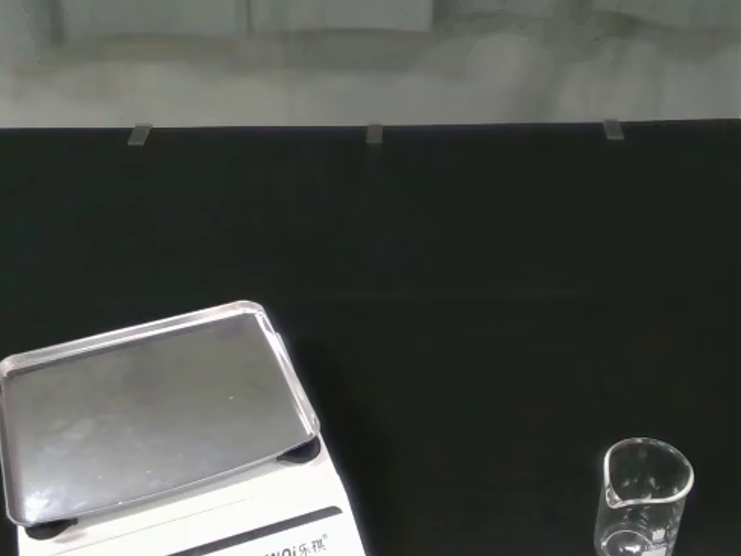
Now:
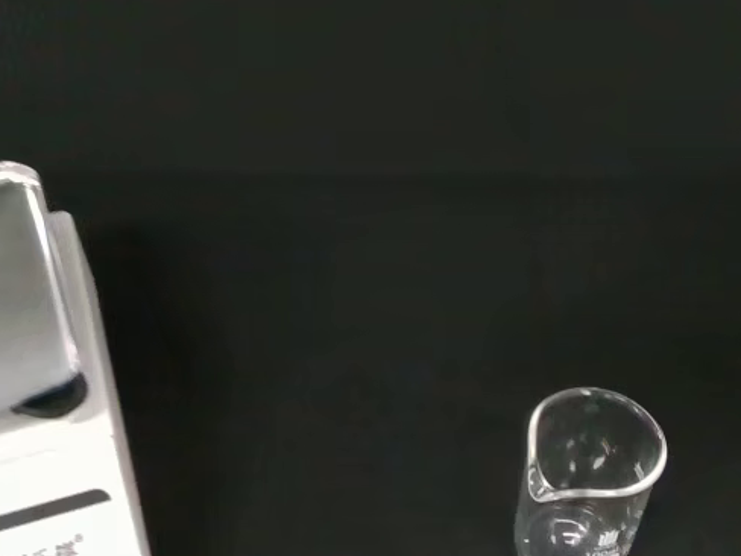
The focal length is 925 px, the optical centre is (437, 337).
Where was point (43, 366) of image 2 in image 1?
[293, 431]
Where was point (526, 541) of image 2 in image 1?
[603, 544]
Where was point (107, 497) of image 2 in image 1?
[340, 511]
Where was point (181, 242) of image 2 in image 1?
[341, 349]
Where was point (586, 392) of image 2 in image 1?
[639, 440]
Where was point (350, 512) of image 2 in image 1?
[481, 528]
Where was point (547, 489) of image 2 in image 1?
[617, 501]
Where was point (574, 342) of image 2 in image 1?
[626, 413]
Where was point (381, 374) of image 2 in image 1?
[492, 437]
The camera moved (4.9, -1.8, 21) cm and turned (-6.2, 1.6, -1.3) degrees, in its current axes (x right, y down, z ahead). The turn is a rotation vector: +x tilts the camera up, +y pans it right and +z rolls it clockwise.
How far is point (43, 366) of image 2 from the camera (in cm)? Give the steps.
Match in image 1: (293, 431)
Lens distortion: small
Without the rotation = (293, 431) rotated by (6.2, -1.6, 1.3) degrees = (266, 327)
Disparity in x = 266 - 43 = 223 px
Pixels from centre = 266 - 437 = -171 px
Depth = (focal length * move right - pixels from centre * move ahead) / disparity = (925 * 4.9 - (-171) * 21) / 223 = (4532.5 - (-3591)) / 223 = 8123.5 / 223 = 36.4 cm
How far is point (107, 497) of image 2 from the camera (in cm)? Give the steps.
Match in image 1: (340, 511)
Lens distortion: small
Without the rotation = (340, 511) rotated by (6.2, -1.6, 1.3) degrees = (313, 407)
Disparity in x = 313 - 107 = 206 px
Pixels from centre = 313 - 437 = -124 px
Depth = (focal length * move right - pixels from centre * move ahead) / disparity = (925 * 4.9 - (-124) * 21) / 206 = (4532.5 - (-2604)) / 206 = 7136.5 / 206 = 34.6 cm
